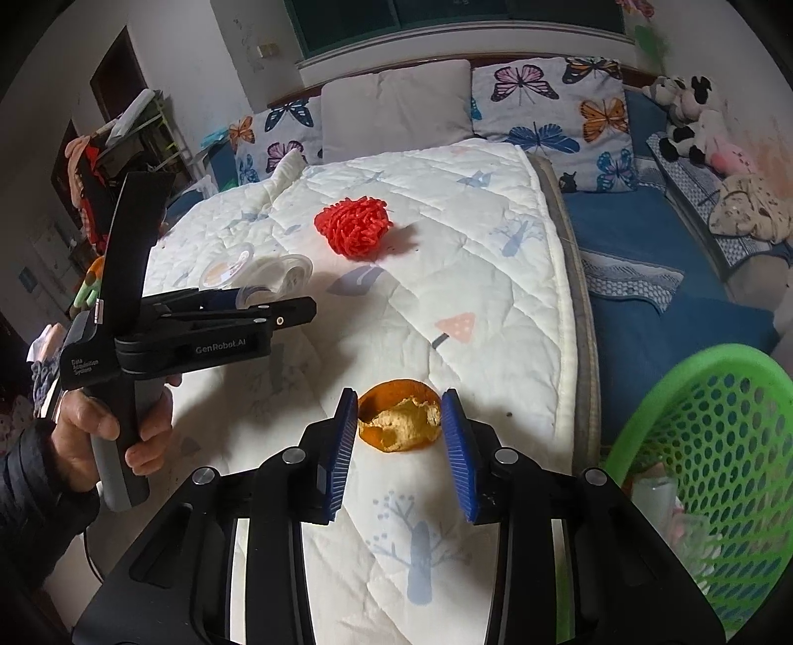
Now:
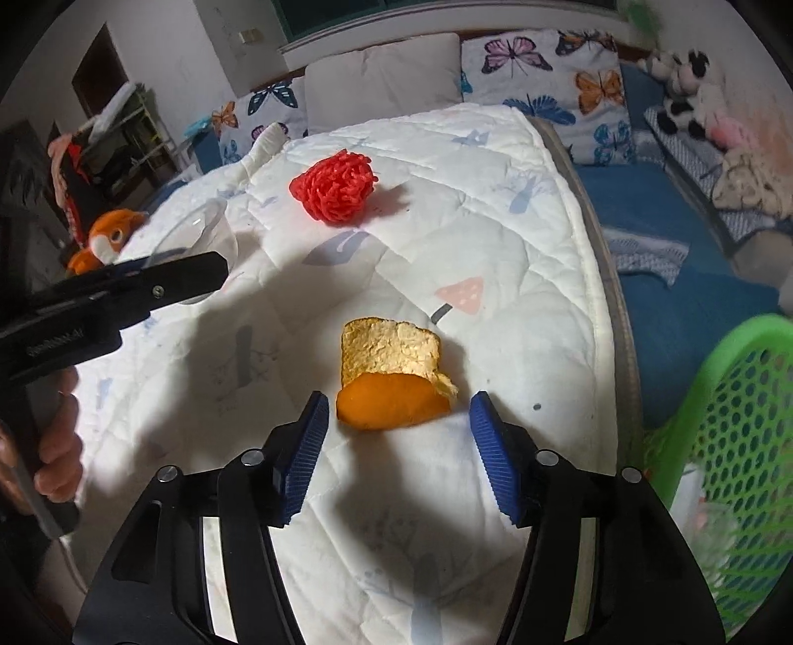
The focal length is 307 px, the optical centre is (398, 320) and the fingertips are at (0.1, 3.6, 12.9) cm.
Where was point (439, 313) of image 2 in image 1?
[438, 340]
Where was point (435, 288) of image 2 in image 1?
[436, 320]
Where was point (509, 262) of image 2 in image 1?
[497, 300]
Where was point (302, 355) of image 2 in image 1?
[328, 371]
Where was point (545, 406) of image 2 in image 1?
[515, 415]
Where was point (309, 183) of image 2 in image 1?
[334, 224]
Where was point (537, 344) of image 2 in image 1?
[513, 368]
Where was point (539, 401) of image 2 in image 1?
[511, 410]
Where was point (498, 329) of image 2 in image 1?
[484, 356]
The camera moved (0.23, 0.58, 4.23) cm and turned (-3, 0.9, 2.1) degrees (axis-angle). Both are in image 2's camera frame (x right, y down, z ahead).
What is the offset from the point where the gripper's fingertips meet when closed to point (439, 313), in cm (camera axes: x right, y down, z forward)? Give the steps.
In image 1: (438, 340)
Lens distortion: too large to triangulate
Depth ≈ 15.2 cm
Right of the camera = (x - centre x) * depth / focal length = (439 - 398) * 15.2 / 307 = 2.0 cm
Down from the camera = (y - centre y) * depth / focal length = (313 - 320) * 15.2 / 307 = -0.3 cm
Offset = (right, down, depth) - fingertips = (2.0, -0.3, 15.2) - (0.1, 3.6, 12.9) = (1.9, -3.9, 2.3) cm
Between the fingers? no
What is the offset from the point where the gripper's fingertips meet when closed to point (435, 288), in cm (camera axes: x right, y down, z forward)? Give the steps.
In image 1: (436, 320)
Lens distortion: small
Without the rotation = (436, 320) rotated by (3, -0.9, -2.1) degrees = (431, 303)
Shift in y = 303 - 288 = 15 px
Pixels from centre = 303 - 320 = -17 px
Depth = (focal length * move down - pixels from centre * move ahead) / shift = (307 * 0.58 - (-17) * 4.23) / 15 = (178.06 - (-71.91)) / 15 = 249.97 / 15 = 16.7 cm
Right of the camera = (x - centre x) * depth / focal length = (435 - 398) * 16.7 / 307 = 2.0 cm
Down from the camera = (y - centre y) * depth / focal length = (288 - 320) * 16.7 / 307 = -1.7 cm
Offset = (right, down, depth) - fingertips = (2.0, -1.7, 16.7) - (0.1, 3.6, 12.9) = (1.9, -5.3, 3.8) cm
Between the fingers? no
